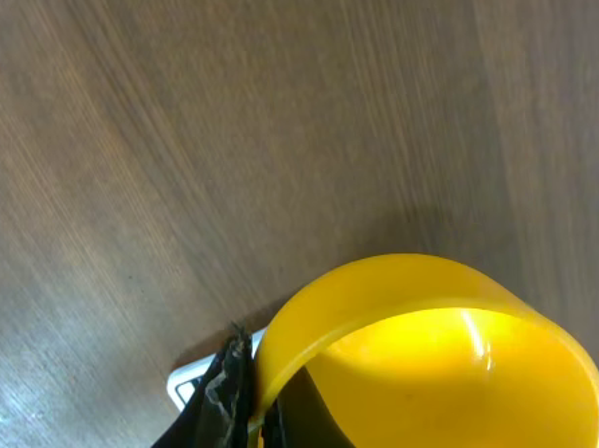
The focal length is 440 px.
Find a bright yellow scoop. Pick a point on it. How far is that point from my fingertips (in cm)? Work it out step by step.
Where the fingertips would meet: at (263, 361), depth: about 9.5 cm
Bright yellow scoop: at (445, 368), depth: about 10.4 cm
Forward = object depth - fingertip depth = 10.4 - 9.5 = 0.9 cm
Right of the fingertips: about 4.3 cm
Down from the fingertips: about 0.5 cm
Distance = sqrt(forward^2 + right^2 + down^2) = sqrt(0.9^2 + 4.3^2 + 0.5^2) = 4.4 cm
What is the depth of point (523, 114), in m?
0.365
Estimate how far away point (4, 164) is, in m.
0.279
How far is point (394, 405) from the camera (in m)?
0.107
